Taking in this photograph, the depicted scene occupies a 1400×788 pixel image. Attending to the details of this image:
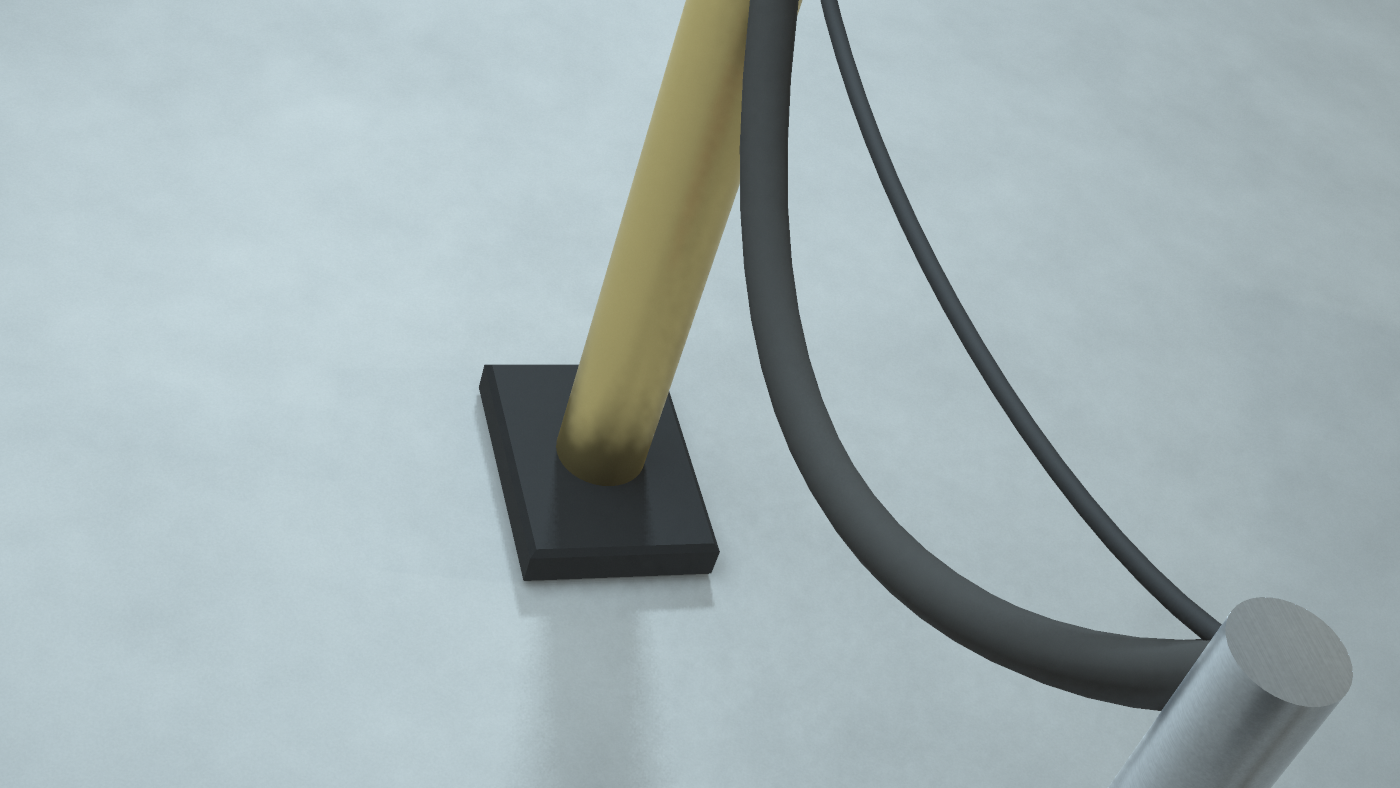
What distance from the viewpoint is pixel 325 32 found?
2.594 ft

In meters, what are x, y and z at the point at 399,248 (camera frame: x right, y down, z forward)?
(-0.107, -0.052, 0.714)

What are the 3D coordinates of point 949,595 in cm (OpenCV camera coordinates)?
(5.1, 4.1, 40.8)

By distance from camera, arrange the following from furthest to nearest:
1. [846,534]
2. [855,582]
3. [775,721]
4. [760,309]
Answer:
[855,582] > [775,721] > [760,309] > [846,534]

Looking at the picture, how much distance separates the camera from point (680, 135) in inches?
21.35

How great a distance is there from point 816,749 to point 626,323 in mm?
141

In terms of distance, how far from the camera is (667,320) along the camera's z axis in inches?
23.18

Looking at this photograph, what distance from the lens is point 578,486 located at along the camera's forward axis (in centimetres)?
63.6

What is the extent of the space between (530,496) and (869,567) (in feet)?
0.68

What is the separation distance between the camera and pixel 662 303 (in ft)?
1.91

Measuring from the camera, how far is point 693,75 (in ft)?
1.74

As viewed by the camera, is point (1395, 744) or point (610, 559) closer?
point (610, 559)

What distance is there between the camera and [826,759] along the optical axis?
604mm

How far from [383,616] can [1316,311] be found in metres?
0.43

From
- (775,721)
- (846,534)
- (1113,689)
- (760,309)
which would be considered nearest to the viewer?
(1113,689)

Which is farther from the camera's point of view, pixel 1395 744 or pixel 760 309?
pixel 1395 744

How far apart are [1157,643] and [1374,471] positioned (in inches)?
18.10

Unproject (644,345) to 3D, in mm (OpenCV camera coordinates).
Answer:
(-16, -14, 595)

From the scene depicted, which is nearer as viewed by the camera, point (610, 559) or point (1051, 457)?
point (1051, 457)

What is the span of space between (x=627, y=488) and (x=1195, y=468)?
228 mm

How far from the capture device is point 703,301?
0.73 metres

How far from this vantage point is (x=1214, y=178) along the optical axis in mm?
875

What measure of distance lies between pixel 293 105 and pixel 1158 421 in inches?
13.64
